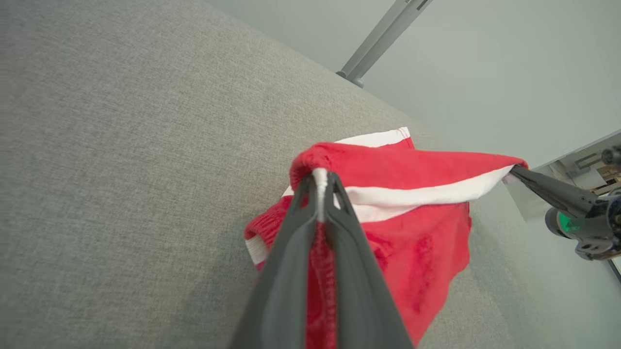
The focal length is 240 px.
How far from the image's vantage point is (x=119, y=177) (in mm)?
143

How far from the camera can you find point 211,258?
5.90 inches

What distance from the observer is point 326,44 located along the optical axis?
2.034ft

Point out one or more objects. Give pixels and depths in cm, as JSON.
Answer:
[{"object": "grey metal post", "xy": [383, 36], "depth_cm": 61.2}]

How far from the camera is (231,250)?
0.518 ft

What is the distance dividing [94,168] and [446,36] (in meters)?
0.762

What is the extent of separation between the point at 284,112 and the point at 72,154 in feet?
0.556

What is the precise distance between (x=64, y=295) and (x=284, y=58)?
304 mm

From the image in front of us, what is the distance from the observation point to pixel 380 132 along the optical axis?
1.092 feet

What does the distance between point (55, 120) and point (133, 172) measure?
5.7 centimetres

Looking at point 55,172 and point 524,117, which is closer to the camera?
point 55,172

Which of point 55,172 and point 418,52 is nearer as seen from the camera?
point 55,172

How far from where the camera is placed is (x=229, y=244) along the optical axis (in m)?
0.159

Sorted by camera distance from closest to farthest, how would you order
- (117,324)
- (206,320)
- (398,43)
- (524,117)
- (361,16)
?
(117,324) < (206,320) < (361,16) < (398,43) < (524,117)

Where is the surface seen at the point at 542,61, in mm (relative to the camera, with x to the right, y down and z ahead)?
(673, -307, 652)

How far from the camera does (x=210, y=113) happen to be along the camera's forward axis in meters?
0.200

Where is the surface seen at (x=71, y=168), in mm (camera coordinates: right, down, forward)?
(-140, 1, 132)

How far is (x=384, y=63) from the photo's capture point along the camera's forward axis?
0.677m
